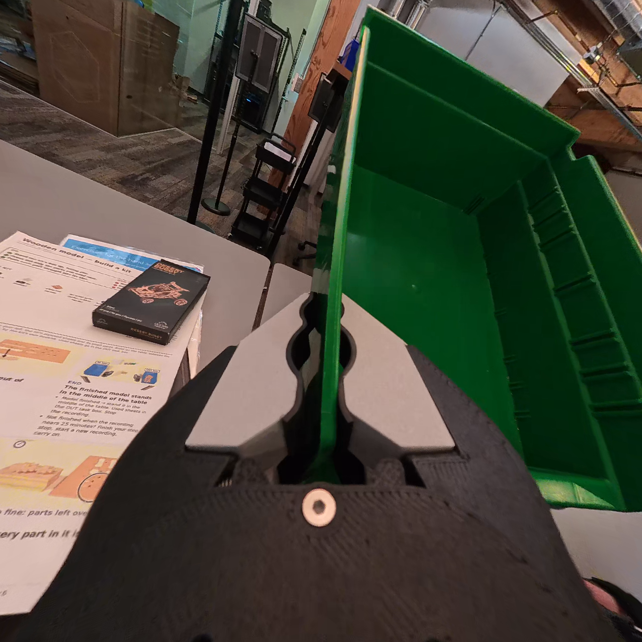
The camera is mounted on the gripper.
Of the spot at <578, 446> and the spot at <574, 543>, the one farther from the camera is the spot at <574, 543>.
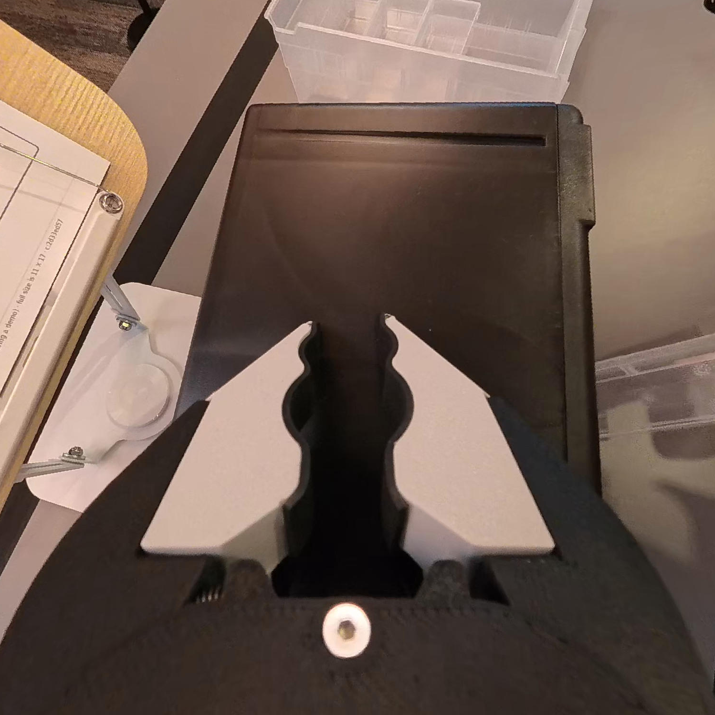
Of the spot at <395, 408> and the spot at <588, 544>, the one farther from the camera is the spot at <395, 408>.
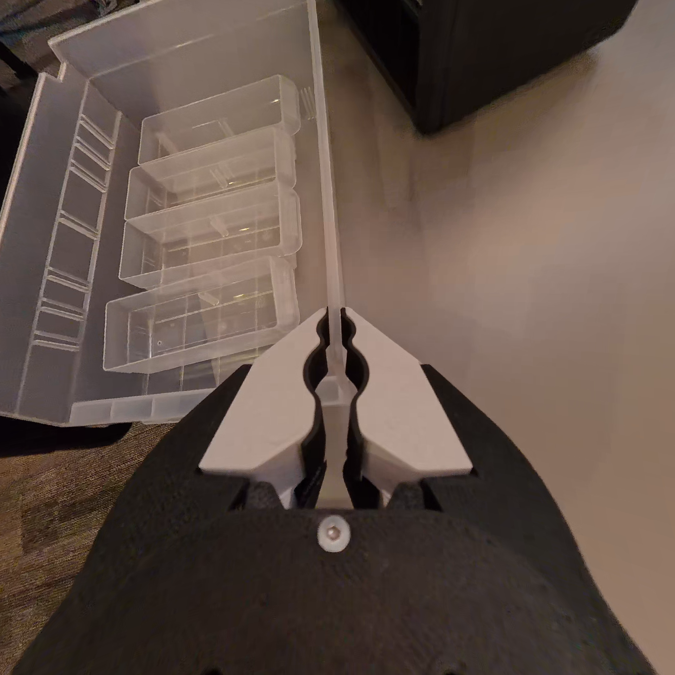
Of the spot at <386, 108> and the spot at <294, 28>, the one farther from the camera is the spot at <386, 108>.
